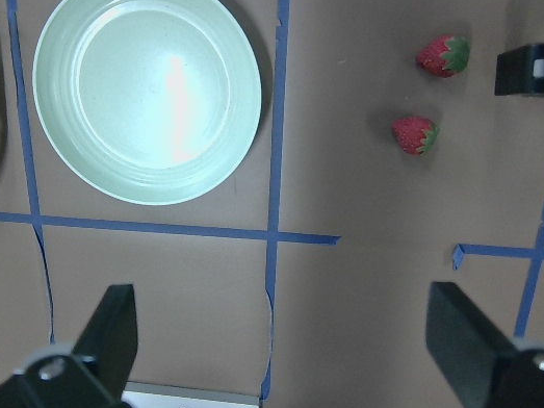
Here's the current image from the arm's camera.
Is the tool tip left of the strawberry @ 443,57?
Yes.
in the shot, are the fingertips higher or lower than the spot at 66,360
Higher.
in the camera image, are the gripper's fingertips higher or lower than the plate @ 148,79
Lower.
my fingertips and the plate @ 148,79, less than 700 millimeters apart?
Yes.
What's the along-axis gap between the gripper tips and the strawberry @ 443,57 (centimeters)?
22.8 centimeters.
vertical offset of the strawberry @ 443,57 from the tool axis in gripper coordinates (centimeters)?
Up: 8.3 centimeters.
